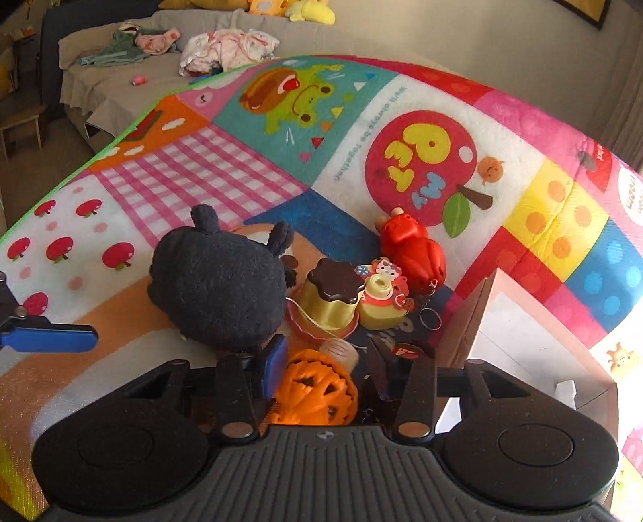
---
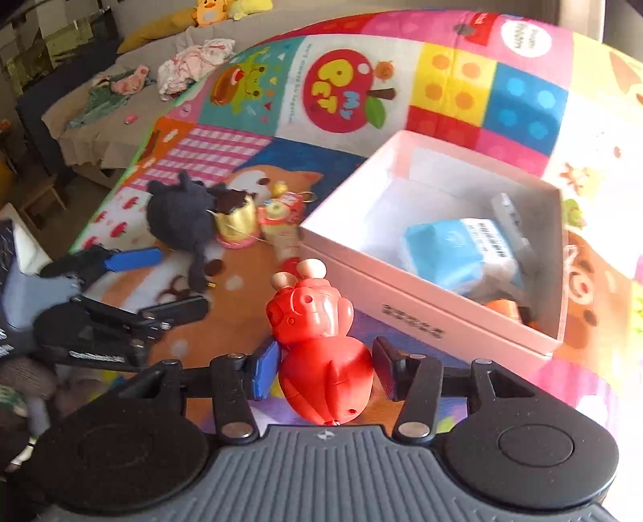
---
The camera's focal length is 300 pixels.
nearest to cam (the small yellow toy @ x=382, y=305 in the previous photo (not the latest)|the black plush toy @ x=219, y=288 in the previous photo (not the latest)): black plush toy
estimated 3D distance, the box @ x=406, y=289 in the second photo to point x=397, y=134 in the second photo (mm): 197
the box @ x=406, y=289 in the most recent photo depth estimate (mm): 190
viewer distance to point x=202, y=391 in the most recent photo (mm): 82
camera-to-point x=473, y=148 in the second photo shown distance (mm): 327
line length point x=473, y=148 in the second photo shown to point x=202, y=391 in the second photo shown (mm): 387
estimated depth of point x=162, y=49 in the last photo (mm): 1148
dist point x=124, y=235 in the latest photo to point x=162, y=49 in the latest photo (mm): 1593
